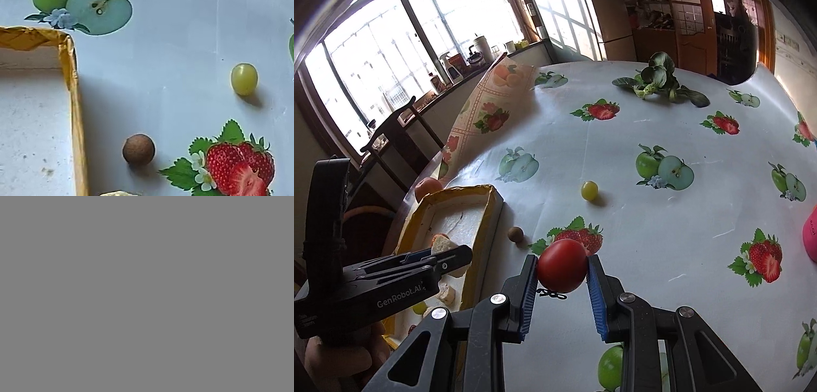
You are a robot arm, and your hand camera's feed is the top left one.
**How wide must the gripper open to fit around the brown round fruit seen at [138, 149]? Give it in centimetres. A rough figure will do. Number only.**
2

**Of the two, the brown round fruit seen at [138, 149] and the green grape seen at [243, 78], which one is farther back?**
green grape

